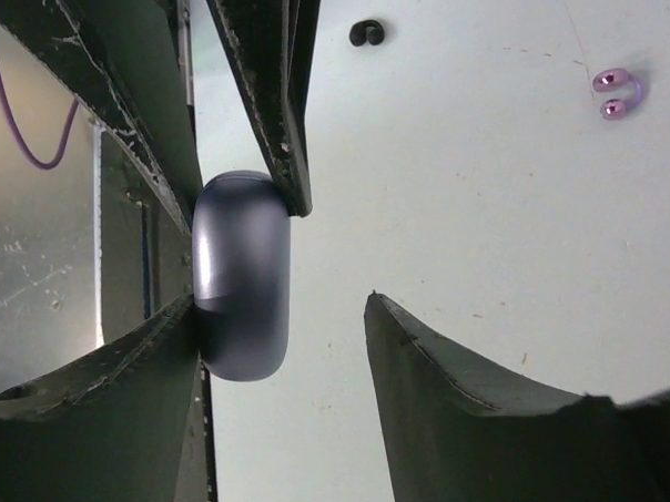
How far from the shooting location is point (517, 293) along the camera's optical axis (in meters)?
0.32

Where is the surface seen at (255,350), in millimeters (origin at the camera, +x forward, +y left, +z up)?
(133, 22, -28)

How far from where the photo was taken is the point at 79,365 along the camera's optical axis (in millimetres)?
84

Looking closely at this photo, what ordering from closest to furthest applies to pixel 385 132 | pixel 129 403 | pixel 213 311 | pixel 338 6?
pixel 129 403, pixel 213 311, pixel 385 132, pixel 338 6

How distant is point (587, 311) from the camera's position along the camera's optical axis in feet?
0.99

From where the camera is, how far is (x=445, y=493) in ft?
0.27

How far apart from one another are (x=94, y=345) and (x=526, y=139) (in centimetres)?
41.6

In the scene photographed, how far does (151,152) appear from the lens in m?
0.12

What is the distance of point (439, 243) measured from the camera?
1.118 feet

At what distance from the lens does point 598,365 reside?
297 mm

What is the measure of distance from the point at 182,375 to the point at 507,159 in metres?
0.28

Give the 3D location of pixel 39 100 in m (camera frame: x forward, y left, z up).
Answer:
(0.532, 0.353, 0.181)

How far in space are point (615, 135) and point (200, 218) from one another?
285 mm

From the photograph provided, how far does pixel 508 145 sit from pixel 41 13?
299 millimetres

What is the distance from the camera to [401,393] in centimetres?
10.8

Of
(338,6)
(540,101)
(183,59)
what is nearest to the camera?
(540,101)

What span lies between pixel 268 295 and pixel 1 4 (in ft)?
0.29

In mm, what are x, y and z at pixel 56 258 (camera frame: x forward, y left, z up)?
(485, 301, -9)

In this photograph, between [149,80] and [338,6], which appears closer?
[149,80]

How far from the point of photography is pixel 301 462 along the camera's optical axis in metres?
0.36

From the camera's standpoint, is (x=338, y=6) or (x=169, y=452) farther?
(x=338, y=6)

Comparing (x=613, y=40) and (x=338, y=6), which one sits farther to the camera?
(x=338, y=6)

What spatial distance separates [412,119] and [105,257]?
318 millimetres
